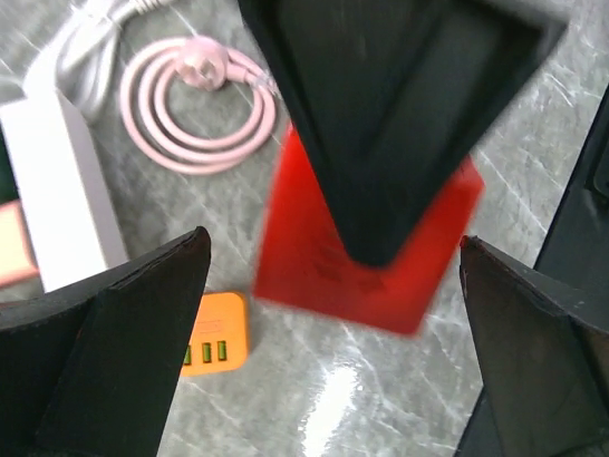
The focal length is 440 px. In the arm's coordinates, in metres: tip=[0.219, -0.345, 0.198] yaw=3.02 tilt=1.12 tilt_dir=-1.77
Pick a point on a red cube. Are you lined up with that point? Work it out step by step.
Red cube: pixel (411, 284)
Where the gripper would land if it went straight down: (333, 244)
Offset right in the picture ≈ 0.021 m
Offset up in the picture ≈ -0.014 m
Picture right, in the arm's axes = (cos(yaw), sin(yaw)) = (cos(3.02), sin(3.02)) = (-0.993, 0.121)
Picture up, in the arm's axes = (-sin(yaw), cos(yaw)) = (-0.121, -0.993)
Move = offset right × picture right + offset up × picture up = 0.021 × (-0.993, 0.121) + (-0.014) × (-0.121, -0.993) = (-0.019, 0.016) m
Target = tip + move = (0.219, -0.345) + (-0.019, 0.016) = (0.200, -0.329) m
Length of the move = √((-0.019)² + 0.016²) = 0.025 m
Lined up (within 0.02 m)? 0.025 ≥ 0.02, so no
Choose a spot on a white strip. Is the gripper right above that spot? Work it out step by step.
White strip: pixel (57, 190)
Where the gripper would land if it went straight down: (333, 244)
Offset right in the picture ≈ -0.141 m
Offset up in the picture ≈ 0.036 m
Picture right, in the arm's axes = (cos(yaw), sin(yaw)) = (cos(3.02), sin(3.02)) = (-0.993, 0.121)
Picture up, in the arm's axes = (-sin(yaw), cos(yaw)) = (-0.121, -0.993)
Move = offset right × picture right + offset up × picture up = -0.141 × (-0.993, 0.121) + 0.036 × (-0.121, -0.993) = (0.136, -0.053) m
Target = tip + move = (0.219, -0.345) + (0.136, -0.053) = (0.355, -0.398) m
Length of the move = √(0.136² + (-0.053)²) = 0.146 m
Lined up (within 0.02 m)? 0.146 ≥ 0.02, so no
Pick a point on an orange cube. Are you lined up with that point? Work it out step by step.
Orange cube: pixel (213, 334)
Where the gripper would land if it went straight down: (333, 244)
Offset right in the picture ≈ -0.059 m
Offset up in the picture ≈ -0.043 m
Picture right, in the arm's axes = (cos(yaw), sin(yaw)) = (cos(3.02), sin(3.02)) = (-0.993, 0.121)
Picture up, in the arm's axes = (-sin(yaw), cos(yaw)) = (-0.121, -0.993)
Move = offset right × picture right + offset up × picture up = -0.059 × (-0.993, 0.121) + (-0.043) × (-0.121, -0.993) = (0.064, 0.036) m
Target = tip + move = (0.219, -0.345) + (0.064, 0.036) = (0.283, -0.309) m
Length of the move = √(0.064² + 0.036²) = 0.073 m
Lined up (within 0.02 m)? 0.073 ≥ 0.02, so no
